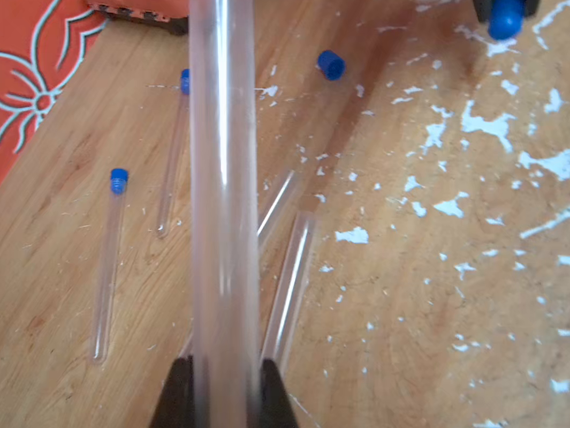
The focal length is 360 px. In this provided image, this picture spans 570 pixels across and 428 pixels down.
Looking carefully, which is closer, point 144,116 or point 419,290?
point 419,290

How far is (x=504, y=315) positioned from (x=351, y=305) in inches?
2.72

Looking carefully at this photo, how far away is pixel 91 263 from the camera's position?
1.037ft

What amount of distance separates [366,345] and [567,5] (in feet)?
0.71

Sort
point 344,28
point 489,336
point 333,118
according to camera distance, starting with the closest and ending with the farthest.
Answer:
point 489,336 → point 333,118 → point 344,28

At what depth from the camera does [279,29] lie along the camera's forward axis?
0.32 m

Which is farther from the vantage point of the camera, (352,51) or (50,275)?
(50,275)

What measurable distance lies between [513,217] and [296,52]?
19.5cm

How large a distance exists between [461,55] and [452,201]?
9.5 centimetres

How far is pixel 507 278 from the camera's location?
19.1 cm

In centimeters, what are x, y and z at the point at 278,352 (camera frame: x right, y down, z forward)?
(-0.5, 7.5, 22.1)

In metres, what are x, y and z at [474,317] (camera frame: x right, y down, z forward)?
(0.087, 0.044, 0.191)

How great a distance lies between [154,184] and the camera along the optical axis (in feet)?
1.04

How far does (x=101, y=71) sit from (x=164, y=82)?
0.14 metres

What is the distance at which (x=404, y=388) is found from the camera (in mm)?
192

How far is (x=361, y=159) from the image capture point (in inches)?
9.54

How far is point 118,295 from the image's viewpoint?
11.36 inches

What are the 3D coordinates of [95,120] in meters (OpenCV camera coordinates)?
(-0.231, -0.107, 0.404)

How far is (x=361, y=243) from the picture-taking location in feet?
0.73

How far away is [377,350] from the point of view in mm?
202

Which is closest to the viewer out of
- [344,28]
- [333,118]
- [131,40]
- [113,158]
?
[333,118]

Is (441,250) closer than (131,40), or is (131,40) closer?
(441,250)

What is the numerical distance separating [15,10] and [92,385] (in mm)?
470
